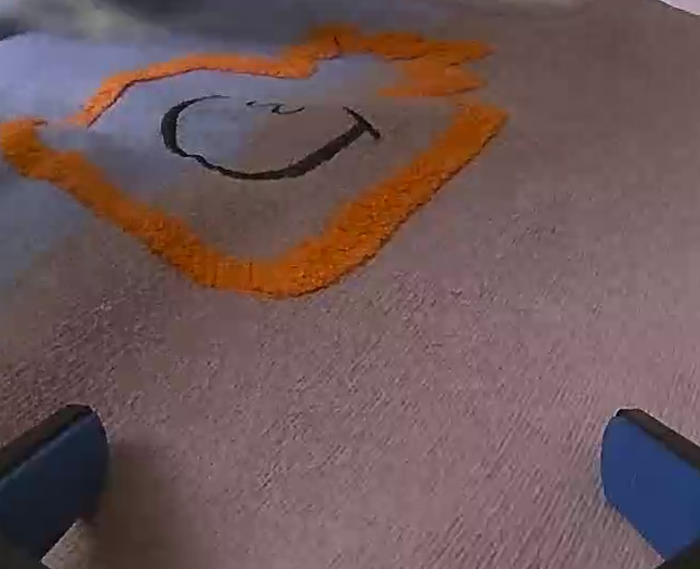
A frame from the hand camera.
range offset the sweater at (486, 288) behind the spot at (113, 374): 0.026 meters
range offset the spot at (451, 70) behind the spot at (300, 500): 0.153 meters
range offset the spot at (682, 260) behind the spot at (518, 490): 0.054 meters
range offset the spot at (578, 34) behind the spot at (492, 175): 0.088 meters
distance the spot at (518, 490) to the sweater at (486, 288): 0.061 meters
